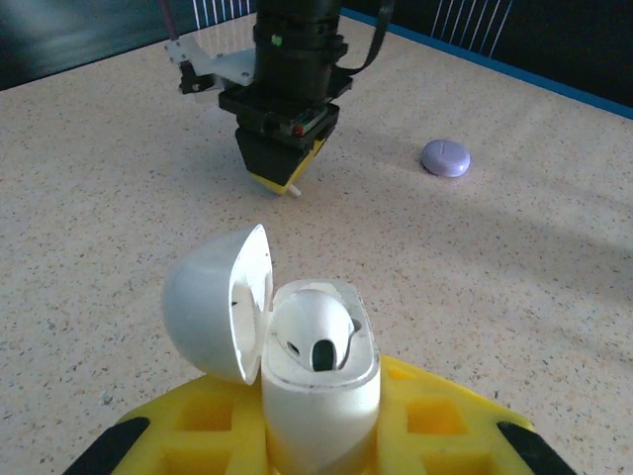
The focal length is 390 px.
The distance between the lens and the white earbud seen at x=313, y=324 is 6.1 centimetres.
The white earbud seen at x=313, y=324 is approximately 1.5 centimetres in width.
